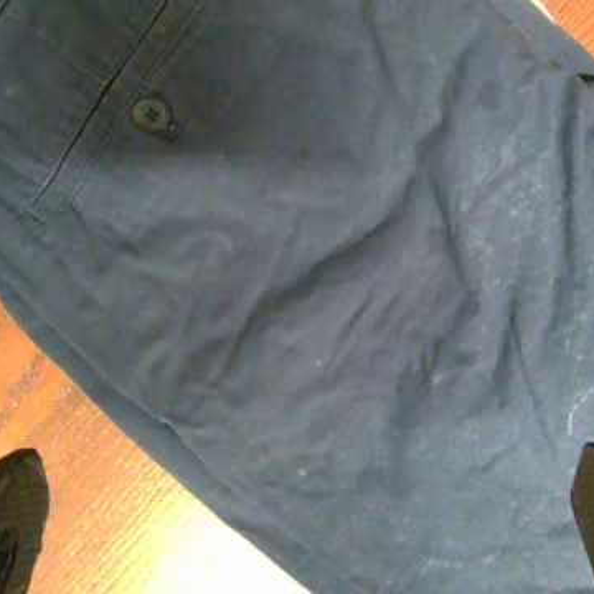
### Which way and how far, on each of its three axes, should the hand travel to reach the dark button, in mm?
Move the gripper 70 mm to the left, 48 mm up and 177 mm forward.

### gripper pushed 100 mm where it points... still short of the navy cloth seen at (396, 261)?
yes

### Does the end effector have to travel left to line up with the navy cloth?
no

